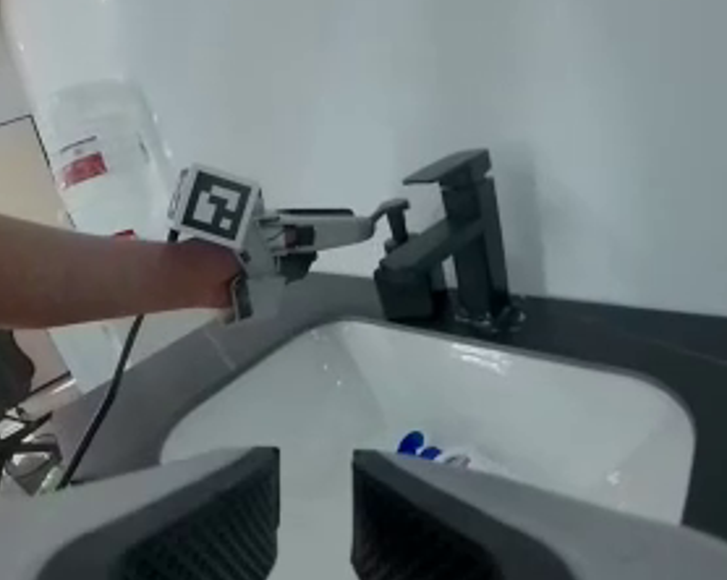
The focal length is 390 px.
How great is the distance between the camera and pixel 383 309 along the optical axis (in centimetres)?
48.2

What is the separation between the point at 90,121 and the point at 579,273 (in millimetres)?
1029

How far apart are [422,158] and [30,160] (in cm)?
287.6

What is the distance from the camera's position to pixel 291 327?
0.540 metres

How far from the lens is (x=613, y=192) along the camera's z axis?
1.135 ft

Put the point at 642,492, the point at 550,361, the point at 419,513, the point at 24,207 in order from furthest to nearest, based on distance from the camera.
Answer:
the point at 24,207 → the point at 550,361 → the point at 642,492 → the point at 419,513

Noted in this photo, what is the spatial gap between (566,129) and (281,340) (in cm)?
41.4

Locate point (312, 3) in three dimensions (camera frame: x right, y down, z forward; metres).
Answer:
(-0.060, -0.376, 0.439)

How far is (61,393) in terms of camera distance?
2.198 metres

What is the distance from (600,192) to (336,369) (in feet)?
1.226

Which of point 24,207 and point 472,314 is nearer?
point 472,314

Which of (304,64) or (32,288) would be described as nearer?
(32,288)

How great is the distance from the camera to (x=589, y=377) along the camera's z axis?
0.336m

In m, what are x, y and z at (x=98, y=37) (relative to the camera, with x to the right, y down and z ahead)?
(-0.749, -0.719, 0.843)

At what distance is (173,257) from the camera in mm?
336

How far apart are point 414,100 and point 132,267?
0.357 meters

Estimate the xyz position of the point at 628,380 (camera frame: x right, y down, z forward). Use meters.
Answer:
(0.228, 0.080, 0.311)

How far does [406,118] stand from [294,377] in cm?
35.0

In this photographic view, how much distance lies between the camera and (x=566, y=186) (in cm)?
37.5

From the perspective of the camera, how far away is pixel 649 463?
0.278 meters

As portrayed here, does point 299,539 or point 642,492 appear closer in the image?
point 642,492

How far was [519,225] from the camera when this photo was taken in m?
0.428

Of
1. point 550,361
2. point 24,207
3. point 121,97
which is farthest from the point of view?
point 24,207
